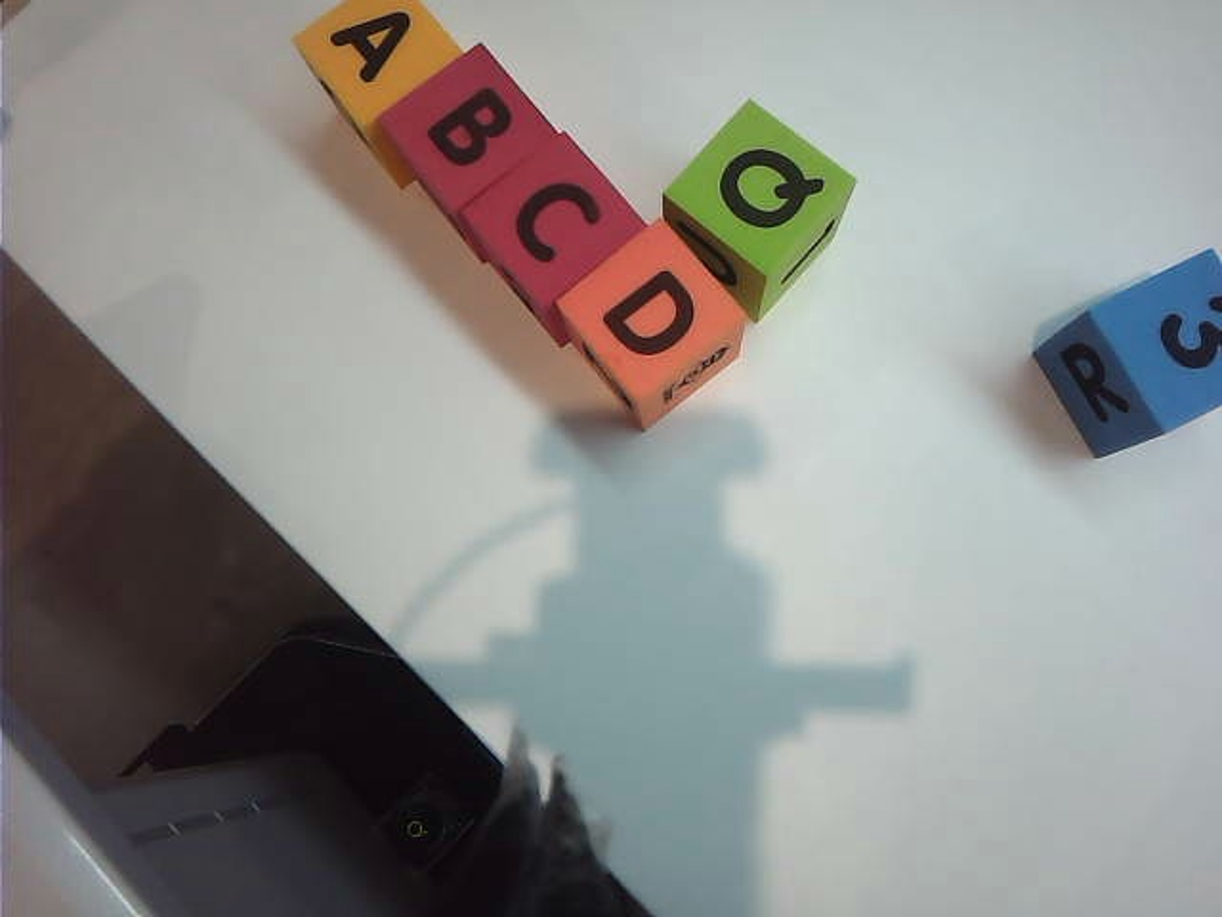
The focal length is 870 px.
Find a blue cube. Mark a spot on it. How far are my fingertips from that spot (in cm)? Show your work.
Where the fingertips would meet: pixel (540, 793), depth ≈ 9.6 cm
Blue cube: pixel (1131, 367), depth ≈ 30.1 cm
Ahead = object depth - fingertip depth = 30.1 - 9.6 = 20.5 cm
Right of the fingertips ≈ 18.5 cm
Down from the fingertips ≈ -6.7 cm
Total distance = √(ahead² + right² + down²) = √(20.5² + 18.5² + (-6.7)²) = 28.4 cm
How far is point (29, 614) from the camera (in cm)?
115.7
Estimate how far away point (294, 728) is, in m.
0.973
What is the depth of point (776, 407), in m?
0.358
